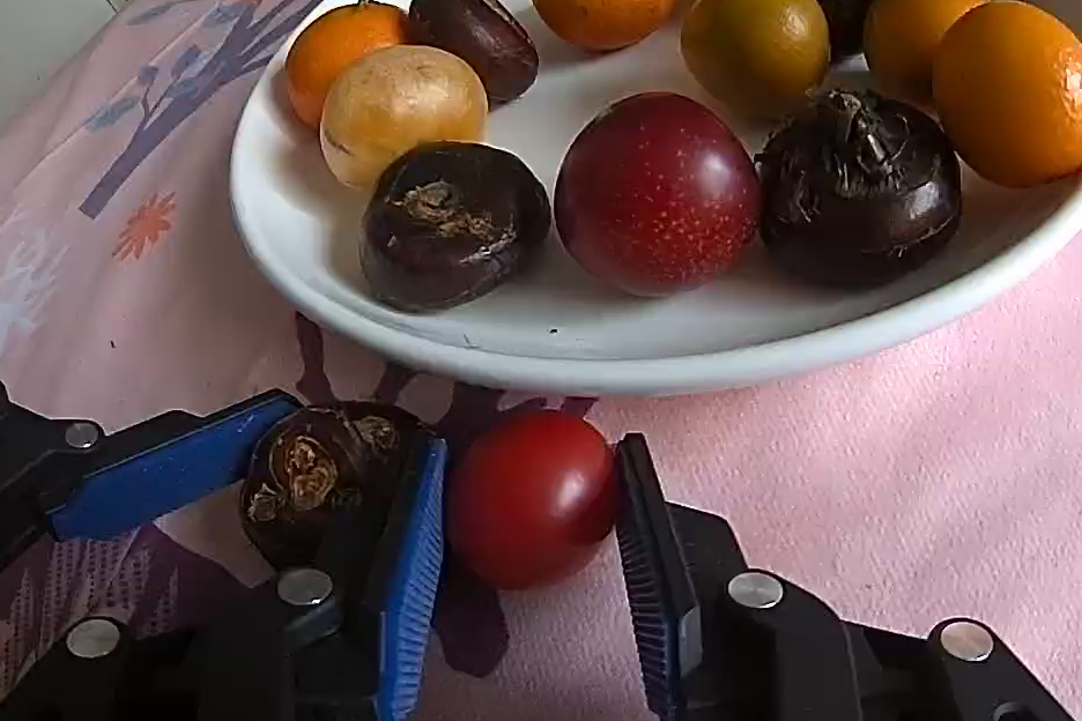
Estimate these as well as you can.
Prompt: Direction in the image for moving the white plate at 761,350 to the red plum? Answer up or down.
Response: up

Prompt: Is the red plum too wide to go between the gripper's fingers at their full opening of 69 millimetres? Reply YES or NO.
Response: NO

Prompt: Moving the white plate at 761,350 toward the red tomato at 532,497: is that a move to the left or to the right in this view?
Response: left

Prompt: Hey, how would you shift the red tomato at 532,497 so it ends up where the red plum at 657,194 is? Use the camera's left/right, up/down and forward/back.
Response: right: 22 millimetres, up: 49 millimetres and forward: 15 millimetres

